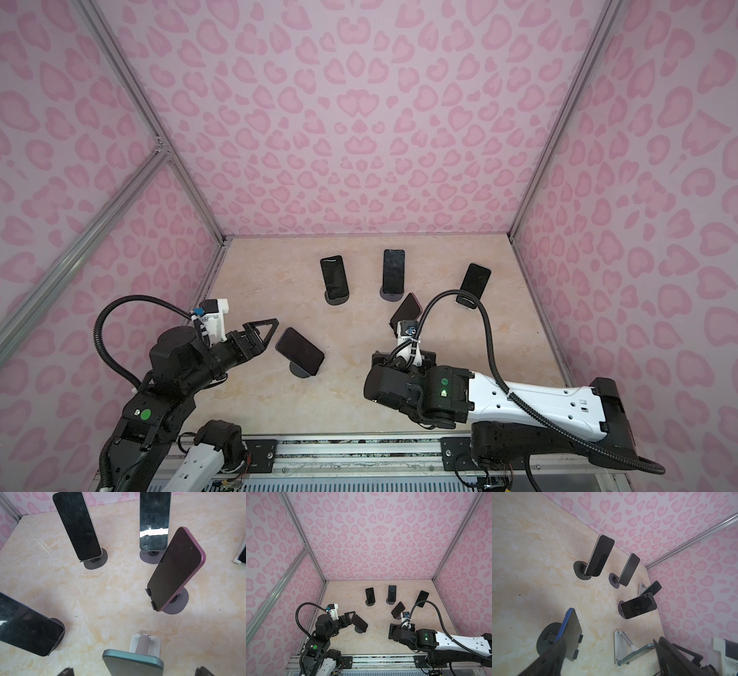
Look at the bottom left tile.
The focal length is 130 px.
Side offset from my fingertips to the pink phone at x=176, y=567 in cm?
7.3cm to the right
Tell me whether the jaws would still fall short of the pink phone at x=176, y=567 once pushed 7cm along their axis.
yes
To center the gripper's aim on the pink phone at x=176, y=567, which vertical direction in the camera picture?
up
